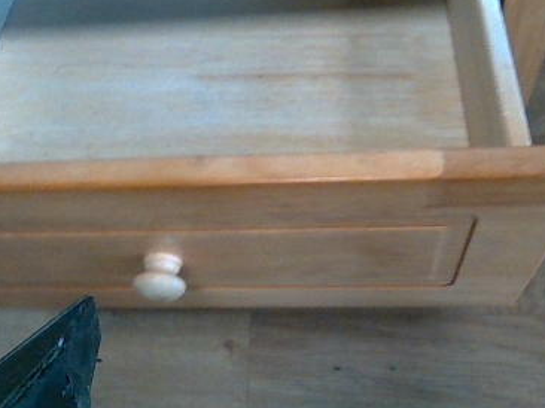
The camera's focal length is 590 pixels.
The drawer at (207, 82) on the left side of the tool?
yep
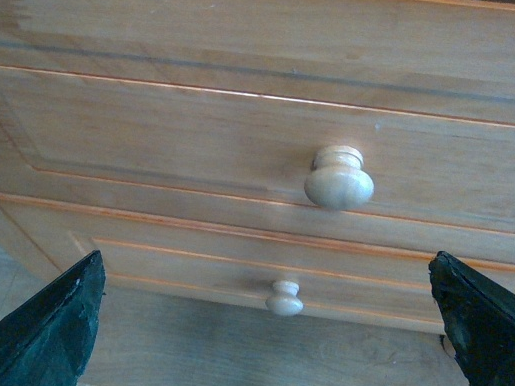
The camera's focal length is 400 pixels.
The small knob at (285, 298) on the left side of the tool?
nope
